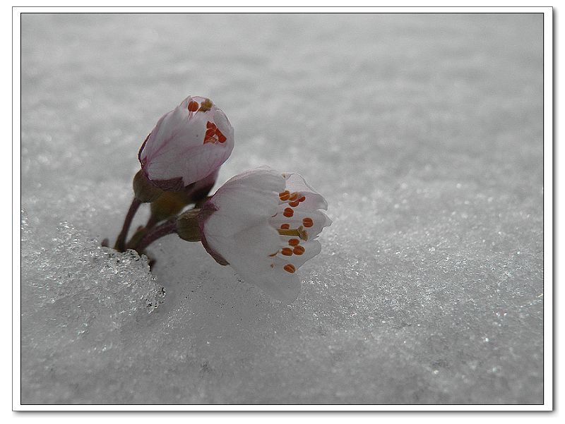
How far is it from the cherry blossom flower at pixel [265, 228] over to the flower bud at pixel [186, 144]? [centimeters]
~1.5 cm

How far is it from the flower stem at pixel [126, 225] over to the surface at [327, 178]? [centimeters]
~4.6 cm

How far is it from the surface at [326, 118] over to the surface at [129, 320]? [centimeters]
~7.5 cm

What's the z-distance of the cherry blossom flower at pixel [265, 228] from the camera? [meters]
The depth is 0.110 m.

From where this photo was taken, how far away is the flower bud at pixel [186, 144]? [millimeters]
About 112 mm.

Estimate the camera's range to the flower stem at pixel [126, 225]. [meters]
Close to 0.124 m.

